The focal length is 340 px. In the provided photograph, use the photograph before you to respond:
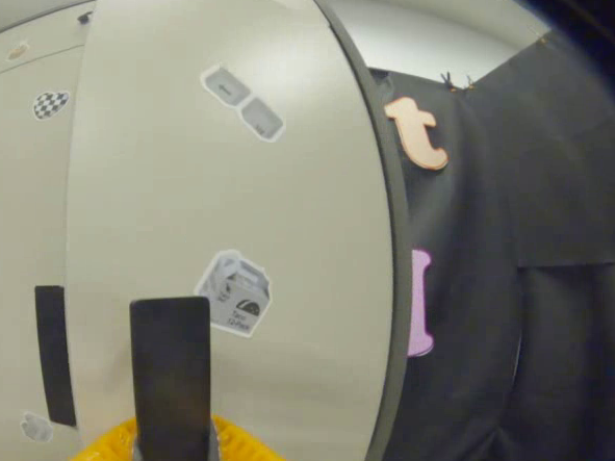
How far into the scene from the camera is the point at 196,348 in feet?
0.361

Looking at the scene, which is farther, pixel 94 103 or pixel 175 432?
pixel 94 103

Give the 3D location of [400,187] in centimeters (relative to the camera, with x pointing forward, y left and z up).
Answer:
(19.2, -5.4, 2.9)

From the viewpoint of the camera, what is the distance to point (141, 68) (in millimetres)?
167

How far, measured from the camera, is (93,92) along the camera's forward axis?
0.159m

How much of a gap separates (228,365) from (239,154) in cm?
11.9

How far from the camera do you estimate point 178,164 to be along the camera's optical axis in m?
0.161

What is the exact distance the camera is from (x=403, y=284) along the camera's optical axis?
0.595ft

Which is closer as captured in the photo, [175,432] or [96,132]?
[175,432]

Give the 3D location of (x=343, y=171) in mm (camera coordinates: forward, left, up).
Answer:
(181, -21, 36)

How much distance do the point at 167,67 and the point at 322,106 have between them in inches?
3.49

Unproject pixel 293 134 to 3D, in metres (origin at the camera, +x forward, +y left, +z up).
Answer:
(0.178, 0.003, 0.057)

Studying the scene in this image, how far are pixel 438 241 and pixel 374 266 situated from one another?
70.9 cm

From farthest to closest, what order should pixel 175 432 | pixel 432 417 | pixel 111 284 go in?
pixel 432 417
pixel 111 284
pixel 175 432

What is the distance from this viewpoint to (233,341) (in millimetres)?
153

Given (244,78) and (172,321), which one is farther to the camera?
(244,78)

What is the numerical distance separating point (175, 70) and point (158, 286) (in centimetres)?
14.0

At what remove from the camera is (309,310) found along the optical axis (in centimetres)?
16.5

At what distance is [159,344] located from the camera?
103mm

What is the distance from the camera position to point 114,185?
152mm

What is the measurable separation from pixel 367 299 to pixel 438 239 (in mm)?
715

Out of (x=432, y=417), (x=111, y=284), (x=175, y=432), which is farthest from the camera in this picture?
(x=432, y=417)

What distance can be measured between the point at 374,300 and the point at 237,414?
0.318ft
